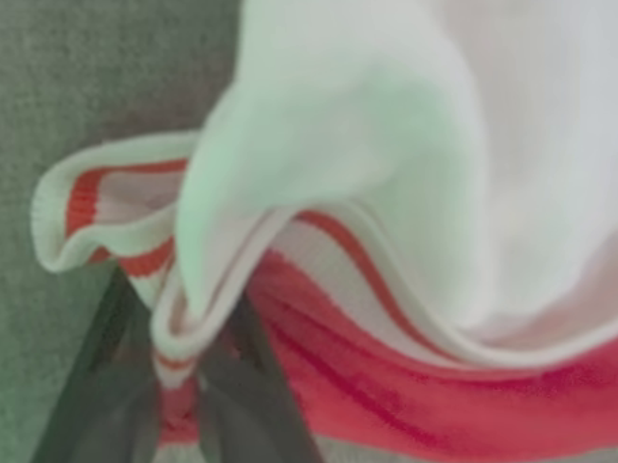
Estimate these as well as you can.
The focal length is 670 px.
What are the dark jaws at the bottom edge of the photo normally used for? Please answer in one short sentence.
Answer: They are normally used for grasping and holding objects.
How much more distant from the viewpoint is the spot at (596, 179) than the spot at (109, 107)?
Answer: Approximately 2.3 cm.
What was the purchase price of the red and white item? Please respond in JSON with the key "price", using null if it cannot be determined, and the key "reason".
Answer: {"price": null, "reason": "The price cannot be determined from the photo."}
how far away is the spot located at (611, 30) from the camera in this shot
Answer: Approximately 8.2 cm.
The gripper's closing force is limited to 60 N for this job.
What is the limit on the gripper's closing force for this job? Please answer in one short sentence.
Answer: The gripper's closing force is limited to 60 N.
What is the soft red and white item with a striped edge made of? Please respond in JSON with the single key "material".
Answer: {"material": "fabric"}
